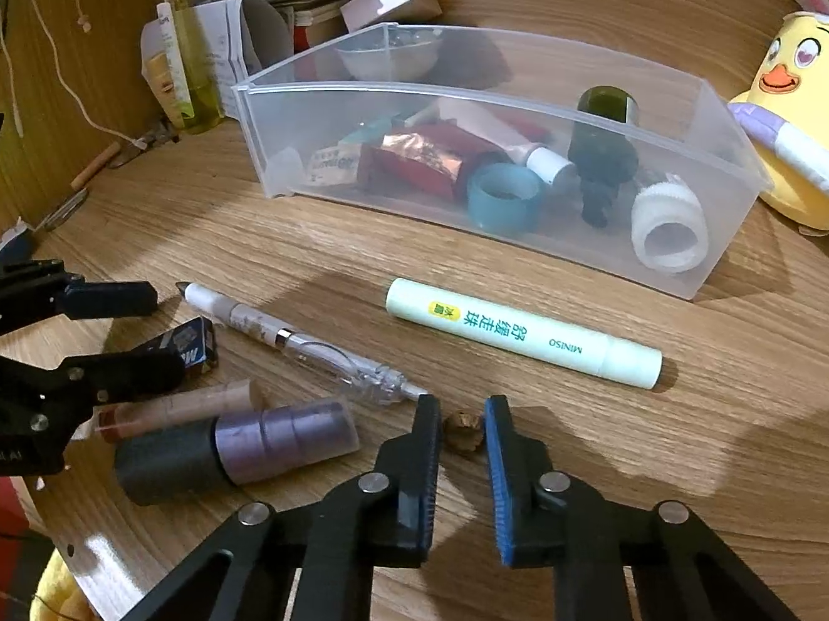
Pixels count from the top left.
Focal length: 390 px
<question>For the slowest grab of the olive green bottle at column 198, row 99, should the gripper parked at the right or left edge of the picture be used?</question>
<answer>Right.</answer>
<question>If someone said the olive green bottle at column 198, row 99 is farther from the camera than the pale green tube at column 525, row 333, would they be right or wrong?</question>
<answer>Right.</answer>
<question>Does the olive green bottle at column 198, row 99 miss out on being the more distant of it and the pale green tube at column 525, row 333 from the lens?</question>
<answer>No.</answer>
<question>If an object at the centre and the olive green bottle at column 198, row 99 were listed from right to left, would the olive green bottle at column 198, row 99 be listed before or after the centre object?</question>
<answer>After.</answer>
<question>Starting at the pale green tube at column 525, row 333 and applying the offset to the white pen at column 375, row 382 twice, on which side of the white pen at column 375, row 382 do you land, left or right?</question>
<answer>Left.</answer>
<question>Compared with the pale green tube at column 525, row 333, which side edge of the frame is the white pen at column 375, row 382 closer to, right or left?</question>
<answer>Left.</answer>
